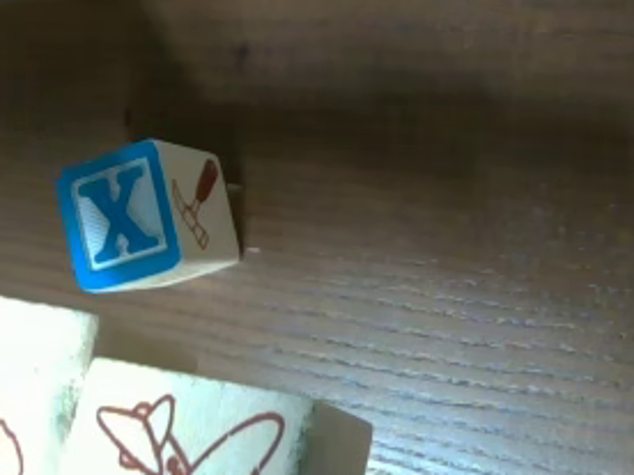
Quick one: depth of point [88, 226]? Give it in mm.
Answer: It's about 176 millimeters away.
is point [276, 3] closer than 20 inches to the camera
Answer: Yep
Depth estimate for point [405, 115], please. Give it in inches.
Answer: 7.1 inches or so.
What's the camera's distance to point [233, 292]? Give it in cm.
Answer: It's 19.6 centimeters away.
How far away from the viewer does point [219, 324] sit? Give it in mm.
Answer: The depth is 197 millimeters.
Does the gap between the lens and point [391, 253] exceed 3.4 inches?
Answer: Yep
